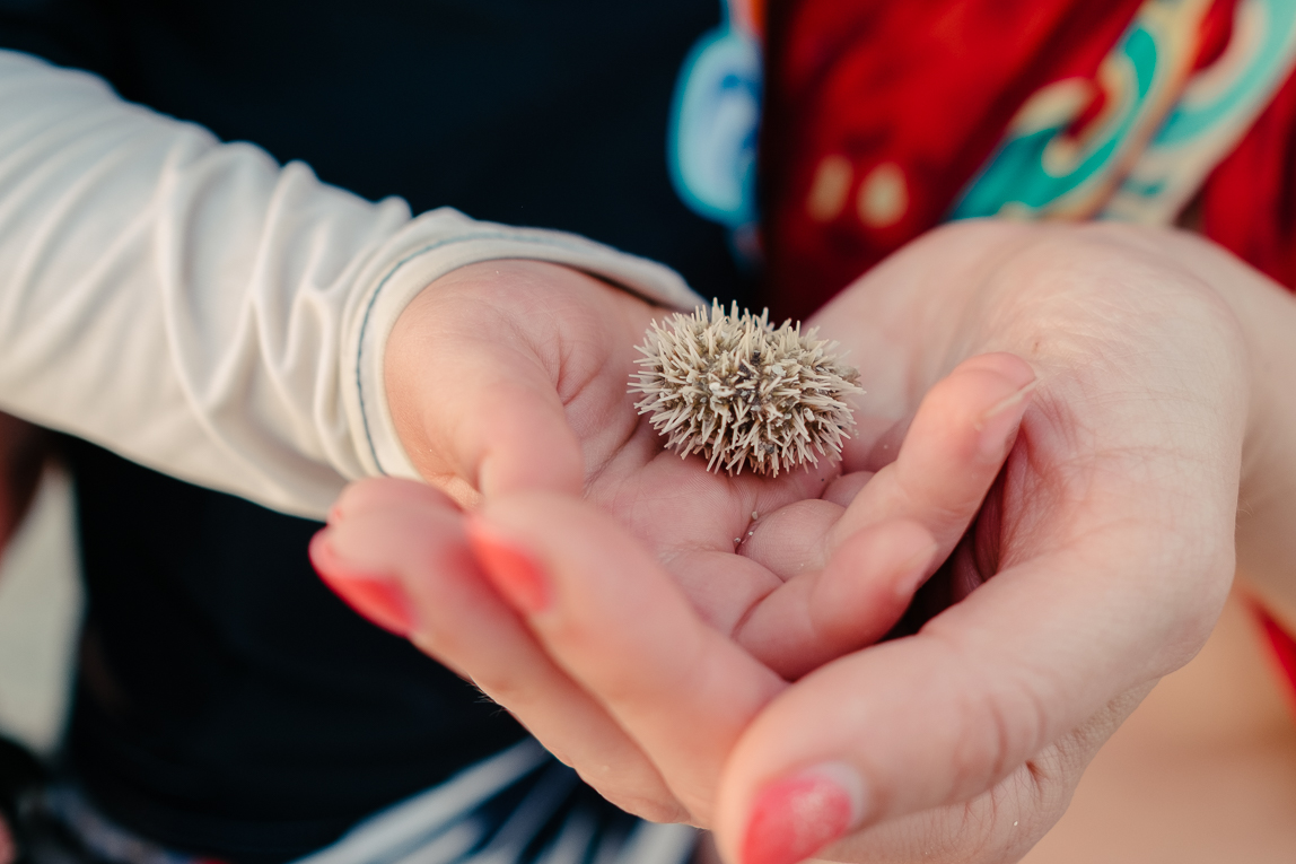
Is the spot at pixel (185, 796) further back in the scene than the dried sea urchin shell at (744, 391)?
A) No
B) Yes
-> B
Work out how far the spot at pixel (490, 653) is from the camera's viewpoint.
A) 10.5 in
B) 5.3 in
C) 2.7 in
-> B
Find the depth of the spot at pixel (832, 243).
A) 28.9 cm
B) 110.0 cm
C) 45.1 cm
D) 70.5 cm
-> A
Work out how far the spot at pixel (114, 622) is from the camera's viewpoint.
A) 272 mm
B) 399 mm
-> A
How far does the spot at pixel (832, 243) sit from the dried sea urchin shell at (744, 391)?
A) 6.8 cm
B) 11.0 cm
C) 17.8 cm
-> B
